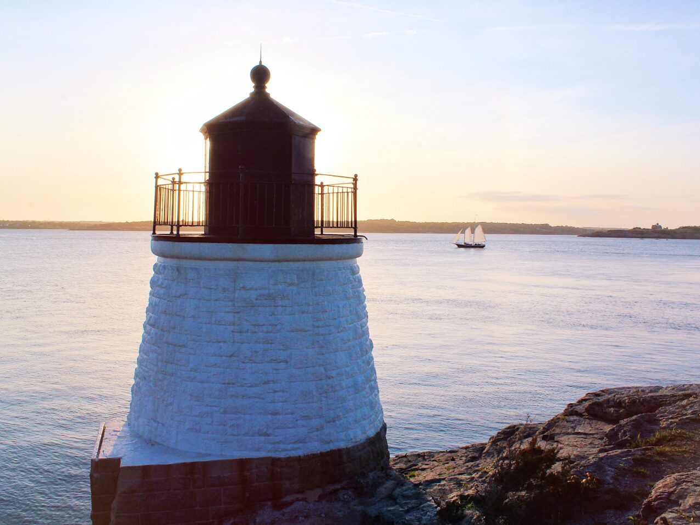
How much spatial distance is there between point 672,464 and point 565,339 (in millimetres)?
21018

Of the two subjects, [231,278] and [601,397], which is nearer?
[231,278]

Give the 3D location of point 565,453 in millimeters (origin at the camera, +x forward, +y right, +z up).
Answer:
(9279, 3121, -2772)

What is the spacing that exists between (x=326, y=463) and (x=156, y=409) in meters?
2.31

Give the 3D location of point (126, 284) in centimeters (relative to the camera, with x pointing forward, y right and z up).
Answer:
(5154, -1840, -180)

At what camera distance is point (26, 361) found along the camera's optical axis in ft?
75.1

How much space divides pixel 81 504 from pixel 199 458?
6461mm

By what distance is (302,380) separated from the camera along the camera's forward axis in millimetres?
7956

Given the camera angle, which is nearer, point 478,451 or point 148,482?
point 148,482

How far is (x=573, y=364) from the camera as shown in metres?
23.3

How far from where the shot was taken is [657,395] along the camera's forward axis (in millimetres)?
10952

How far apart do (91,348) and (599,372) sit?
63.5ft

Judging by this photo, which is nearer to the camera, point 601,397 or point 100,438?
point 100,438

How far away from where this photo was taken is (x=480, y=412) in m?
17.7

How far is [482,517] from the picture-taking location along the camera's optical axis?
25.7ft

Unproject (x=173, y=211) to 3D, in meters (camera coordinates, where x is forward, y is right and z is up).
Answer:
(8.63, -2.42, 0.70)

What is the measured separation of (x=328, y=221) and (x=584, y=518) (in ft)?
16.2

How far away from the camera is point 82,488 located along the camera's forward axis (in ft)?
43.0

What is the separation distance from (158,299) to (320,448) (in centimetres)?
291

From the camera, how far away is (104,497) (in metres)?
7.42

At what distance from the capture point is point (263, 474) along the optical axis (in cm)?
773
